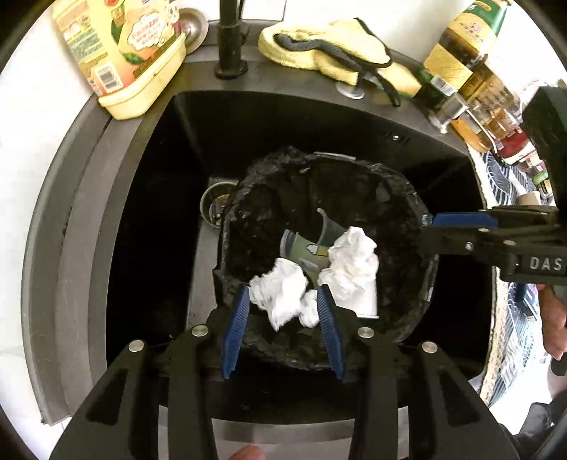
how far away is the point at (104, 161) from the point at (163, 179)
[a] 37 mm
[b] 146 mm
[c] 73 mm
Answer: c
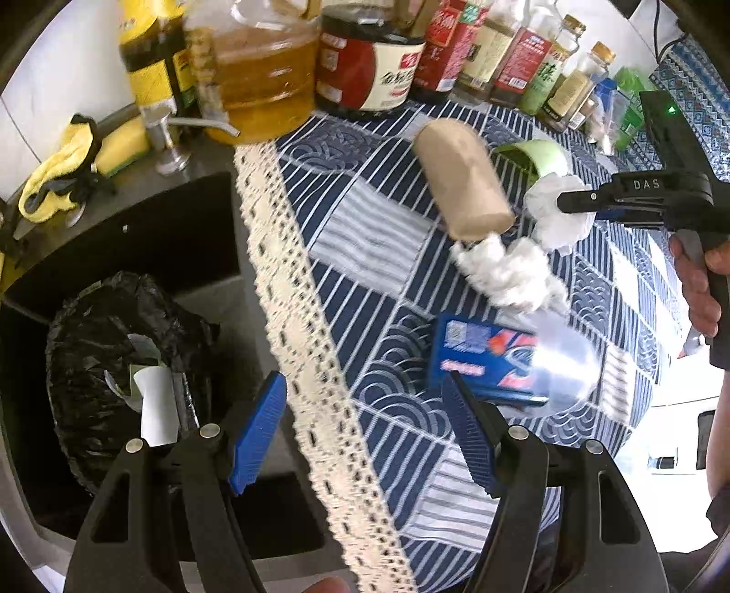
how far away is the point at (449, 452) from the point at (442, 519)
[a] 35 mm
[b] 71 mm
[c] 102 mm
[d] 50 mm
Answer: d
